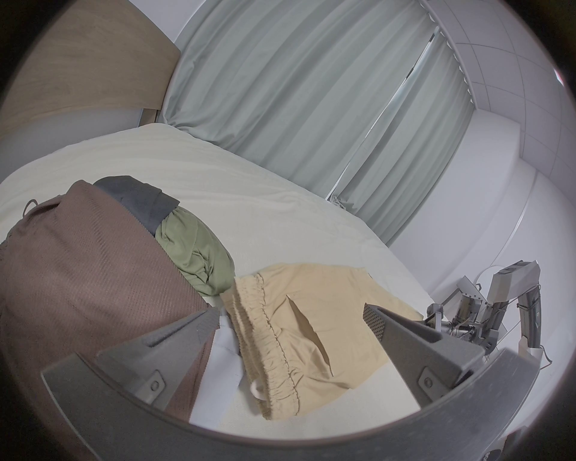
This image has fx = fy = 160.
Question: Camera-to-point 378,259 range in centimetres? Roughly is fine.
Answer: 73 cm.

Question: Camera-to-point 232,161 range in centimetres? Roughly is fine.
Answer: 76 cm.

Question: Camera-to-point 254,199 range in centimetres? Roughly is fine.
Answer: 49 cm.

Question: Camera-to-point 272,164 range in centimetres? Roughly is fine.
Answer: 109 cm.

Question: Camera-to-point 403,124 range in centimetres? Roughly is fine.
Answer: 100 cm.

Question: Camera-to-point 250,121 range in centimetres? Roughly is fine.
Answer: 87 cm.

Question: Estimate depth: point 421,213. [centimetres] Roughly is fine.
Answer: 166 cm.

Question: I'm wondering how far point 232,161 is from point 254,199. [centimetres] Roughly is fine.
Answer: 43 cm.

